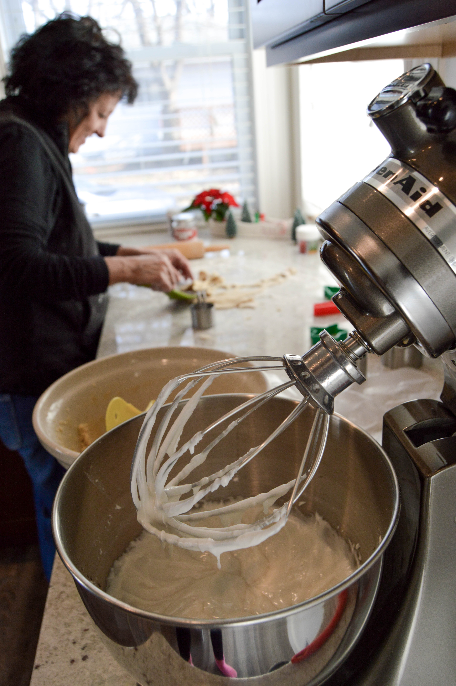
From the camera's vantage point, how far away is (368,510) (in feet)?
1.50

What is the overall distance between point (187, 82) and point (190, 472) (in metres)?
1.95

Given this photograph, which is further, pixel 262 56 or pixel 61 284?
pixel 262 56

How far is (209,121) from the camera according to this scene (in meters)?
2.16

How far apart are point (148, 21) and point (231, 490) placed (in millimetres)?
2010

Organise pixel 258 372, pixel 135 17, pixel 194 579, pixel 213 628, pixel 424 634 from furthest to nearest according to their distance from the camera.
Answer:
pixel 135 17 > pixel 258 372 > pixel 194 579 > pixel 424 634 > pixel 213 628

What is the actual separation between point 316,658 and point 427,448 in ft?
0.52

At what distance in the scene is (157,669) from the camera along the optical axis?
0.33 meters

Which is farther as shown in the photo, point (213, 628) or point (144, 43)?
point (144, 43)

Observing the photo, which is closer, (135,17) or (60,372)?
(60,372)

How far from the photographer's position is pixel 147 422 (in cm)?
42

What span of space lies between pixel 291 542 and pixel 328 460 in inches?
3.9

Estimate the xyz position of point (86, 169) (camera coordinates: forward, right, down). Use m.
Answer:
(2.19, -0.59, -0.73)

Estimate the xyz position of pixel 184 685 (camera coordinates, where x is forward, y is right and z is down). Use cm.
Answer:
(34, -3, 22)

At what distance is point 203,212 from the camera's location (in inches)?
81.3

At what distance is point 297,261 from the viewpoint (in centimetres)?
167

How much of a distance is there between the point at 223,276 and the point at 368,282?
1.27 m

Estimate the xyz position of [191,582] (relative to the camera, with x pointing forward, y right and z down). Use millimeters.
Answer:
(484, -34, 223)

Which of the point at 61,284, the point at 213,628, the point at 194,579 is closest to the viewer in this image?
the point at 213,628

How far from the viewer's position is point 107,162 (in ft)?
7.14

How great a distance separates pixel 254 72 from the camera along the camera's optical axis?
205cm

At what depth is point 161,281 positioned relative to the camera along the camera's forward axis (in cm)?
122

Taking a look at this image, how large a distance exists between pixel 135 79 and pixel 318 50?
1.19m
